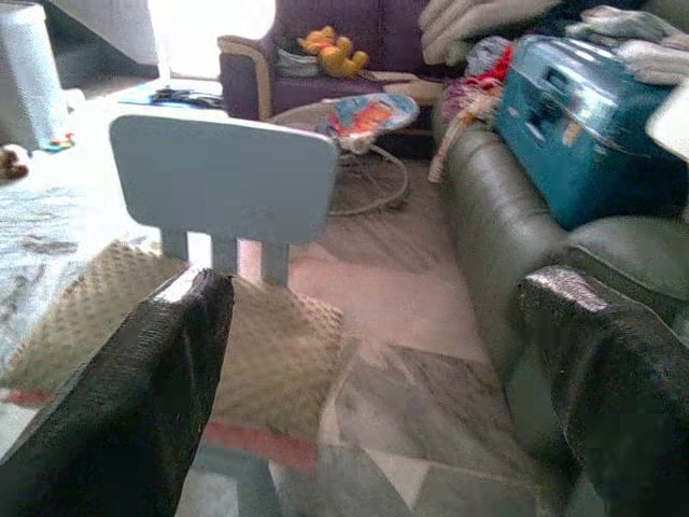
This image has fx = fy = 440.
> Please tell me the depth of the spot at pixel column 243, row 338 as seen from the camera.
61.9 centimetres
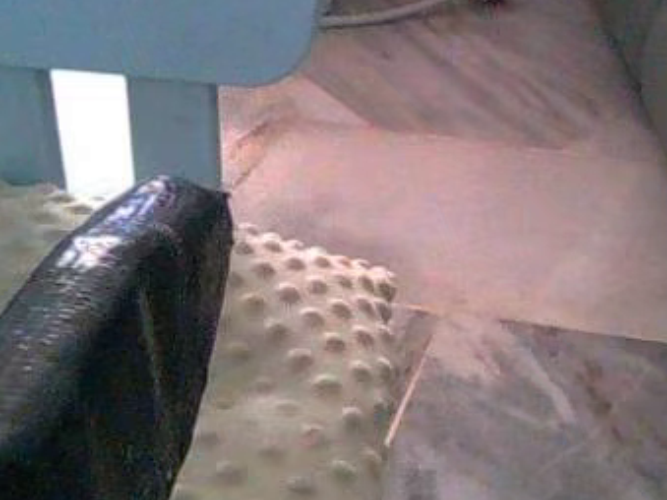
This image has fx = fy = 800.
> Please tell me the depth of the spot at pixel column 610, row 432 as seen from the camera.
80.1 centimetres
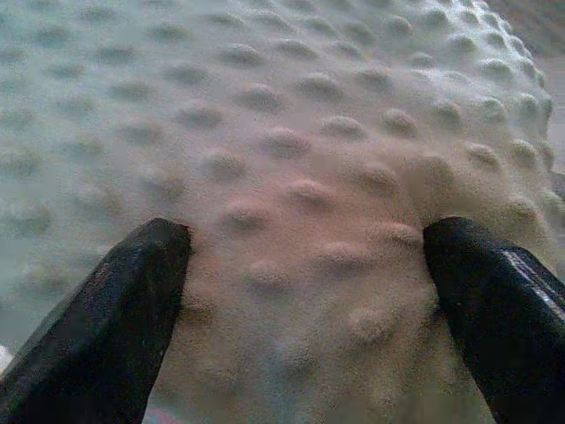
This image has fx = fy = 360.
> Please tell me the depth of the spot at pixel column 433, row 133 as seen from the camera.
11.6 centimetres
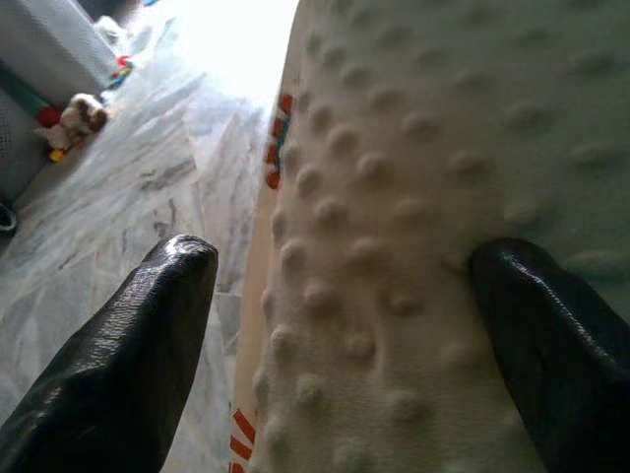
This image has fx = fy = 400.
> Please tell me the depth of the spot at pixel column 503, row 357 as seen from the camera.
8.2 centimetres
